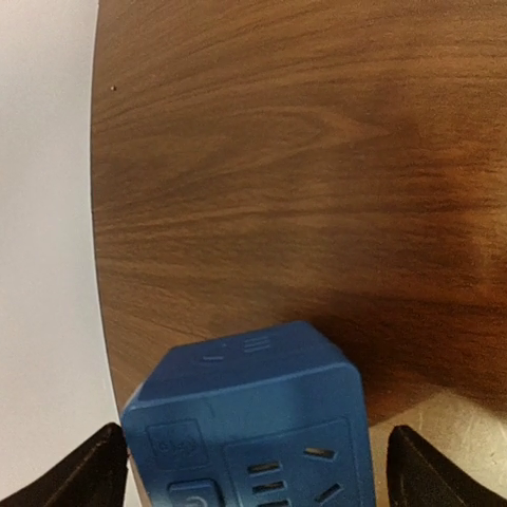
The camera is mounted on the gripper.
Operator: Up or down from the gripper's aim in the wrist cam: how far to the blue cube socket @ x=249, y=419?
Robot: 2.2 cm up
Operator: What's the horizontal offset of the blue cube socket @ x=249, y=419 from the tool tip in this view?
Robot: 0.2 cm to the left
